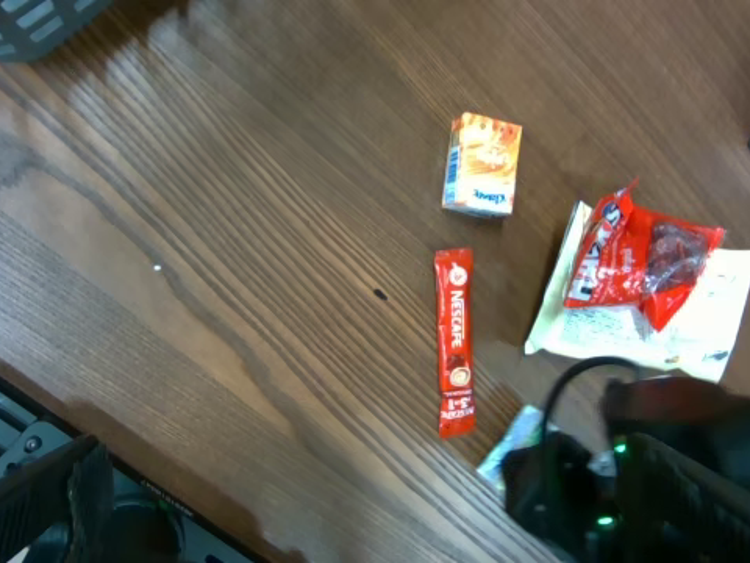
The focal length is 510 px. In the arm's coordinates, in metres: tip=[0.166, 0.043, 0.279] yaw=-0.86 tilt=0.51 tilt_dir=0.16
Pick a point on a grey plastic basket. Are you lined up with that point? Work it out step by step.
Grey plastic basket: pixel (8, 30)
Spot straight below the gripper: (250, 315)
Gap right in the picture ≈ -0.133 m
Gap up in the picture ≈ 0.161 m
Picture right, in the arm's axes = (cos(yaw), sin(yaw)) = (cos(-0.86), sin(-0.86)) = (0.652, -0.758)
Picture up, in the arm's axes = (-sin(yaw), cos(yaw)) = (0.758, 0.652)
Move = gap right × picture right + gap up × picture up = -0.133 × (0.652, -0.758) + 0.161 × (0.758, 0.652) = (0.035, 0.206) m
Target = tip + move = (0.166, 0.043) + (0.035, 0.206) = (0.201, 0.249) m
Distance to move = √(0.035² + 0.206²) = 0.209 m
Lined up (within 0.02 m)? 0.209 ≥ 0.02, so no
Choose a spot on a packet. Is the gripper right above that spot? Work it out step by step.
Packet: pixel (647, 249)
Spot straight below the gripper: (250, 315)
Gap right in the picture ≈ 0.299 m
Gap up in the picture ≈ 0.055 m
Picture right, in the arm's axes = (cos(yaw), sin(yaw)) = (cos(-0.86), sin(-0.86)) = (0.652, -0.758)
Picture up, in the arm's axes = (-sin(yaw), cos(yaw)) = (0.758, 0.652)
Move = gap right × picture right + gap up × picture up = 0.299 × (0.652, -0.758) + 0.055 × (0.758, 0.652) = (0.237, -0.191) m
Target = tip + move = (0.166, 0.043) + (0.237, -0.191) = (0.403, -0.148) m
Distance to move = √(0.237² + (-0.191)²) = 0.304 m
Lined up (within 0.02 m)? 0.304 ≥ 0.02, so no
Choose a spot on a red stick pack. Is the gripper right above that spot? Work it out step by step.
Red stick pack: pixel (452, 260)
Spot straight below the gripper: (250, 315)
Gap right in the picture ≈ 0.160 m
Gap up in the picture ≈ 0.045 m
Picture right, in the arm's axes = (cos(yaw), sin(yaw)) = (cos(-0.86), sin(-0.86)) = (0.652, -0.758)
Picture up, in the arm's axes = (-sin(yaw), cos(yaw)) = (0.758, 0.652)
Move = gap right × picture right + gap up × picture up = 0.160 × (0.652, -0.758) + 0.045 × (0.758, 0.652) = (0.138, -0.092) m
Target = tip + move = (0.166, 0.043) + (0.138, -0.092) = (0.304, -0.049) m
Distance to move = √(0.138² + (-0.092)²) = 0.166 m
Lined up (within 0.02 m)? 0.166 ≥ 0.02, so no
